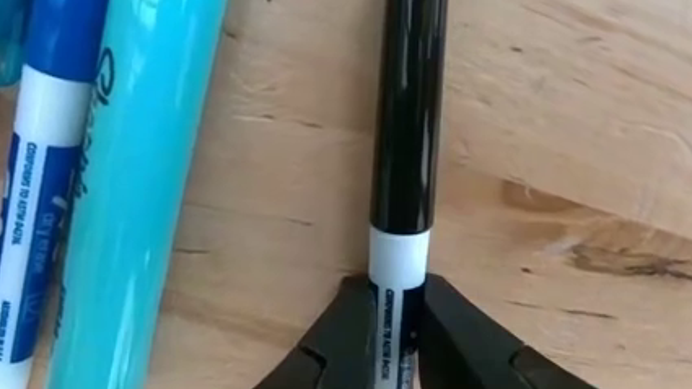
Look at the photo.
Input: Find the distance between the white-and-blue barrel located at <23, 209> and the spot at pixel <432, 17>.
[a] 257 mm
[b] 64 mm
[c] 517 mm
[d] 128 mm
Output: [b] 64 mm
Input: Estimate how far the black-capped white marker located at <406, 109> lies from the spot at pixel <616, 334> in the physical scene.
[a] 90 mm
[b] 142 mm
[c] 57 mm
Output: [c] 57 mm
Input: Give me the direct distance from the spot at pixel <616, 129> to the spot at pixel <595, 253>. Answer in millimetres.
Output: 21 mm
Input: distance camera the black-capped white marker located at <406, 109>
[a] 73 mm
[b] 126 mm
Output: [a] 73 mm
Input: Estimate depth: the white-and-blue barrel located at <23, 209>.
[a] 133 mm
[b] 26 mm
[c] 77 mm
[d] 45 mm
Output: [c] 77 mm
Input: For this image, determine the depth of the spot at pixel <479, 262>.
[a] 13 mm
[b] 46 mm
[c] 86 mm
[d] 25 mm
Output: [c] 86 mm
